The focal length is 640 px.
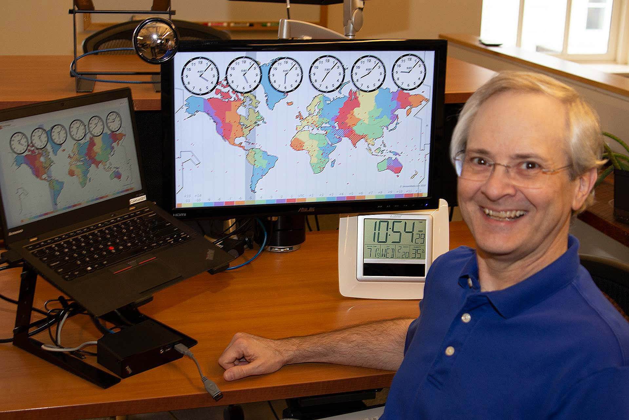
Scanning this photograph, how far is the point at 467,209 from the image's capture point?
1.00 metres

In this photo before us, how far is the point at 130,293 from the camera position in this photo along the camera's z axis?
1.19m

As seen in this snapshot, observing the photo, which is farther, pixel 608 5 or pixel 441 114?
pixel 608 5

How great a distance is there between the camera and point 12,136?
117cm

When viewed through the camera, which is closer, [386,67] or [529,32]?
[386,67]

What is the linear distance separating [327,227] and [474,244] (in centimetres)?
99

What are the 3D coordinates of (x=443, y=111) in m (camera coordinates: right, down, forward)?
(0.27, -0.21, 1.37)

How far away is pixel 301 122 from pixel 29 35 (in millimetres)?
3904

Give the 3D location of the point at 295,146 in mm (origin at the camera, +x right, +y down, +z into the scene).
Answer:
(-40, -131, 1330)

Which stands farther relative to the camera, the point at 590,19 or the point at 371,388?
the point at 590,19

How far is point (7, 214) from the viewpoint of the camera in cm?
118

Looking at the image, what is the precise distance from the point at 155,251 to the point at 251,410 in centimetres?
106

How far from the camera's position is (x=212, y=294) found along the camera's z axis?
4.52 ft

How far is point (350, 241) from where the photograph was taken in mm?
1423

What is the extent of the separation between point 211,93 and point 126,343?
0.50 m

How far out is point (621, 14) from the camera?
6234mm

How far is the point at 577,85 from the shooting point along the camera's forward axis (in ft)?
9.24

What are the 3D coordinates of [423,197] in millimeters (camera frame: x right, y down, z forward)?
(237, -27, 1397)

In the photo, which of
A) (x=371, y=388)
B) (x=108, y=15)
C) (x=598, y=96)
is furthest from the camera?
(x=108, y=15)

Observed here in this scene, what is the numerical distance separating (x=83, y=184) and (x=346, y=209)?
54 cm

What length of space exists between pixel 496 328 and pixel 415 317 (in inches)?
16.6

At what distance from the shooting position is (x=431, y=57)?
133 centimetres

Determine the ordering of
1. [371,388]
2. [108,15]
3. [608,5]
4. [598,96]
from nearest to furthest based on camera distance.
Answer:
1. [371,388]
2. [598,96]
3. [108,15]
4. [608,5]
